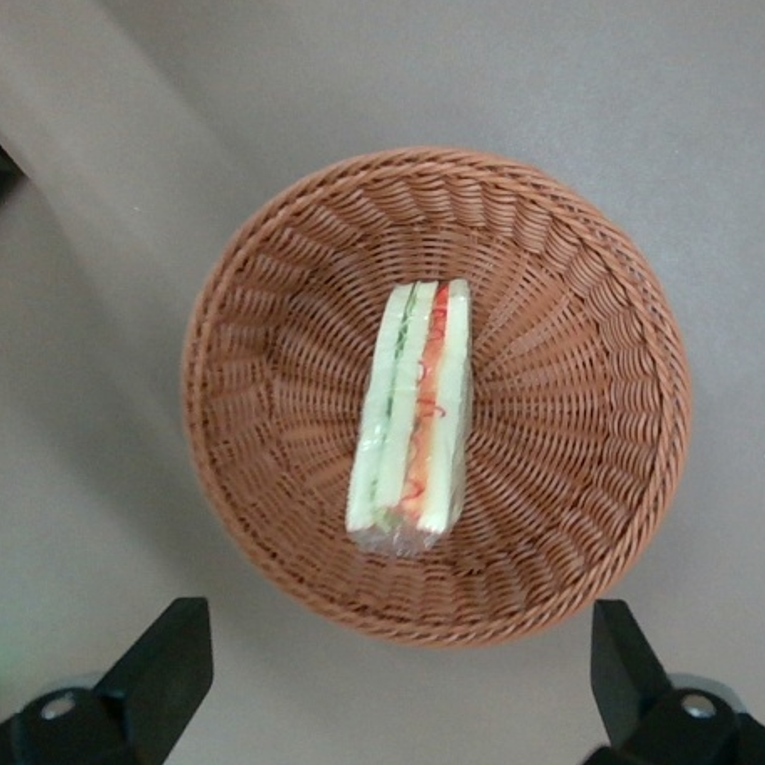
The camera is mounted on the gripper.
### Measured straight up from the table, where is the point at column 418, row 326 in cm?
6 centimeters

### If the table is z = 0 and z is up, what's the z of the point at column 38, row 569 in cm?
0 centimeters

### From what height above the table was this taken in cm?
41 centimeters

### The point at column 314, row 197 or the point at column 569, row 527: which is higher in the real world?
the point at column 314, row 197

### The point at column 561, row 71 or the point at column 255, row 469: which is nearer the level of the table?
the point at column 561, row 71

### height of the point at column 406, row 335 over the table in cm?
6 centimeters

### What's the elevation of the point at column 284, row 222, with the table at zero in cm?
5 centimeters

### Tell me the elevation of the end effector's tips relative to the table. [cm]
26 centimeters

